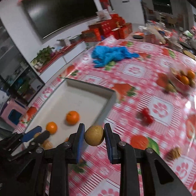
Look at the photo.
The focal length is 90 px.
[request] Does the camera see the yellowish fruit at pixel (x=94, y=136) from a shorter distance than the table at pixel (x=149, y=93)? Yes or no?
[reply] yes
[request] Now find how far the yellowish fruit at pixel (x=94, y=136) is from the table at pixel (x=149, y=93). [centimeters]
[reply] 21.6 cm
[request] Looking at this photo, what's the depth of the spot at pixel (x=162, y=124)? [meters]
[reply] 0.178 m
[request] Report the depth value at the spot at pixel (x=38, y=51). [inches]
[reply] 50.5 in
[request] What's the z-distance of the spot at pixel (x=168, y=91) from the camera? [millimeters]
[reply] 219 mm
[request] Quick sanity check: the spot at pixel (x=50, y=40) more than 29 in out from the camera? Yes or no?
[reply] yes
